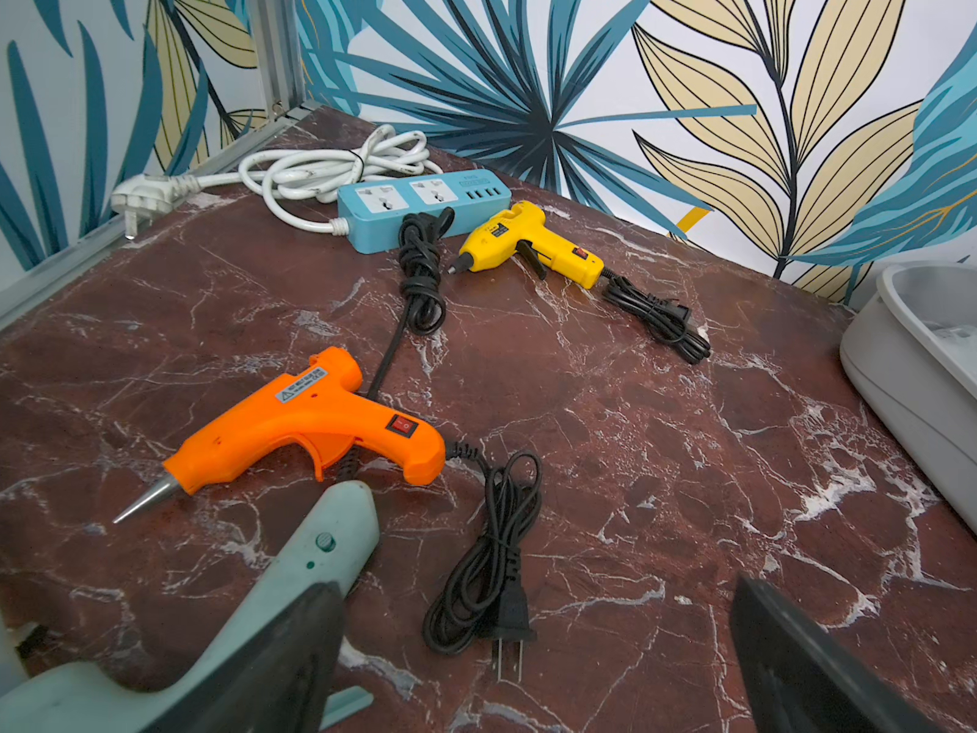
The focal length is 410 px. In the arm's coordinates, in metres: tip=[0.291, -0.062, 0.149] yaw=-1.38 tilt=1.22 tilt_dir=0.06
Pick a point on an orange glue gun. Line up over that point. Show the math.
Orange glue gun: at (306, 424)
Going straight down, the gripper lands at: (439, 677)
Gap right in the picture ≈ -0.090 m
Gap up in the picture ≈ 0.101 m
Picture right, in the arm's axes = (cos(yaw), sin(yaw)) = (cos(-1.38), sin(-1.38)) = (0.190, -0.982)
Picture up, in the arm's axes = (-sin(yaw), cos(yaw)) = (0.982, 0.190)
Move = gap right × picture right + gap up × picture up = -0.090 × (0.190, -0.982) + 0.101 × (0.982, 0.190) = (0.082, 0.108) m
Goal = tip + move = (0.291, -0.062) + (0.082, 0.108) = (0.373, 0.046) m
Distance to move = √(0.082² + 0.108²) = 0.136 m
Lined up before the move (within 0.02 m)? 0.136 ≥ 0.02, so no
